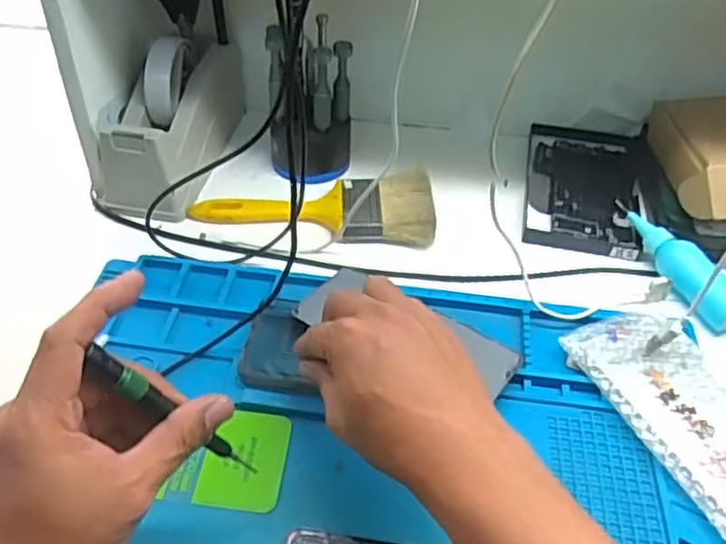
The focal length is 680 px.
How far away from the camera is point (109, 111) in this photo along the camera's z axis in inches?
24.02

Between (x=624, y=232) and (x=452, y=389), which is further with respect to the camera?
(x=624, y=232)

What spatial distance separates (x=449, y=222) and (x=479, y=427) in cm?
32.3

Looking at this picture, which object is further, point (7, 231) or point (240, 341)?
point (7, 231)

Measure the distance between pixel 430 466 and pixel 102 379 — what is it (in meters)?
0.175

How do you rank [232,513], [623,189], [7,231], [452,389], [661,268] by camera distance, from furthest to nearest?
[7,231], [623,189], [661,268], [232,513], [452,389]

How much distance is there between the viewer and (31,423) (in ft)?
0.971

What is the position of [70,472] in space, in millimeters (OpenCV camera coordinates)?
(-131, 90, 299)

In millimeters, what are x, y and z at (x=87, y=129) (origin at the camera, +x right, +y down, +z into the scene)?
(-242, -125, 590)

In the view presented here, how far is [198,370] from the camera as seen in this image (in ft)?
1.603

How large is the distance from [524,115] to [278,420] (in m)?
0.440

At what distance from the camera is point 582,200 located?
662 mm

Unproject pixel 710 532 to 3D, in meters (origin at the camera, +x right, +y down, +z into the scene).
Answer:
(0.209, 0.158, 0.423)

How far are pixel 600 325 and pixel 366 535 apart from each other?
0.806 feet

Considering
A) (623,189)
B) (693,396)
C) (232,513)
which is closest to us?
(232,513)

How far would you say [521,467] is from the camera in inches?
13.19

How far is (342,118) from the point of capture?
25.50 inches

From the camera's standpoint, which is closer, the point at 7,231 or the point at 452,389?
the point at 452,389

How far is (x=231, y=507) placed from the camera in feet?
1.394

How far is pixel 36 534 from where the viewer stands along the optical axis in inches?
11.50

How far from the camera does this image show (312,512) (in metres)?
0.424

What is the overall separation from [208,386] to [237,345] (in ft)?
0.124

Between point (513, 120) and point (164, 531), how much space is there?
53.4 centimetres
